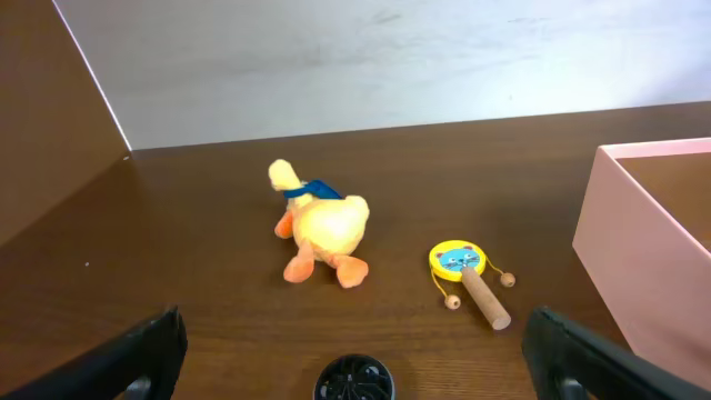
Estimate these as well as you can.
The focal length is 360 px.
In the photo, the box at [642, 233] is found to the right of the gripper.
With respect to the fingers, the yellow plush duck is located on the left.
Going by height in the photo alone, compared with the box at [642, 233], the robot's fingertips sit lower.
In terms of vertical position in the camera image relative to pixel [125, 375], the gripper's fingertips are further up.
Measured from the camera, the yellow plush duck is 13 inches away.
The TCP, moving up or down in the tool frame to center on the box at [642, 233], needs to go 2 inches down.
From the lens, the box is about 9 inches away.
